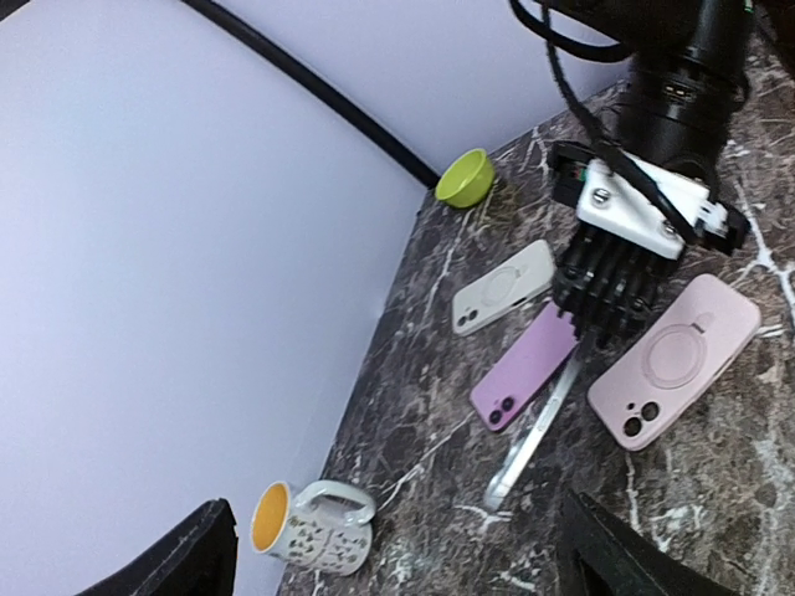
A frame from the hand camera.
1. distance from camera to the pink phone case seen at column 639, row 397? Round it.
About 29 centimetres.
2. Tell me the sideways distance I'd have to cover to line up with the pink phone case seen at column 639, row 397. Round it.
19 centimetres right.
3. Based on this wrist cam shot, is the white phone seen at column 514, row 282 left of where the TCP is now? True or false?
False.
4. how far forward must the claw go to be level with the white phone seen at column 514, row 282
Round it.
About 40 centimetres.
